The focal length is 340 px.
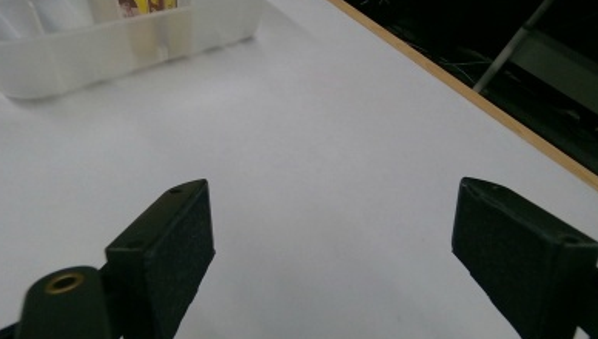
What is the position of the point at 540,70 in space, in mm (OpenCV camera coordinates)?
(1018, -420, 1391)

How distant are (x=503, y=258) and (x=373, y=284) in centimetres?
14.2

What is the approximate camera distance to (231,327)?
17.5cm

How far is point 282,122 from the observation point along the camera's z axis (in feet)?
0.900

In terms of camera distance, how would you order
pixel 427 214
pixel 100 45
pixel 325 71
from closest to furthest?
1. pixel 100 45
2. pixel 427 214
3. pixel 325 71

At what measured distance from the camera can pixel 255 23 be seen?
1.033 ft

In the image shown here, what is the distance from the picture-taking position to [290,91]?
11.77 inches

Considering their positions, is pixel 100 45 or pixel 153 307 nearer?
pixel 153 307

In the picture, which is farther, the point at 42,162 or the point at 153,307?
the point at 42,162

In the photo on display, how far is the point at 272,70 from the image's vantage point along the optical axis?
312 mm

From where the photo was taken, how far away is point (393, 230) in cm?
23.7

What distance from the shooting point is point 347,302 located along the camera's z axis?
0.198 metres

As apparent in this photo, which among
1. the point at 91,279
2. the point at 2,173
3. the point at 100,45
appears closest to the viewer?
the point at 91,279

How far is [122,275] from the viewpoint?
0.063 m

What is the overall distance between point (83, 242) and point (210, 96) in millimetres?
141

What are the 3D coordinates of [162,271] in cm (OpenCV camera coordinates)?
(-2.8, 2.1, 6.8)

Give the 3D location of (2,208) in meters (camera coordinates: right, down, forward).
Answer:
(-0.162, 0.021, 0.183)

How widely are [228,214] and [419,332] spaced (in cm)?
13.7

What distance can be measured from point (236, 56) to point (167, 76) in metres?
0.068

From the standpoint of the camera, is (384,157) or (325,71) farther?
(325,71)

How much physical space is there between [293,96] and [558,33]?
163.8cm

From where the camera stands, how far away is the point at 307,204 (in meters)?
0.233

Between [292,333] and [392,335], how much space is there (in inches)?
2.37
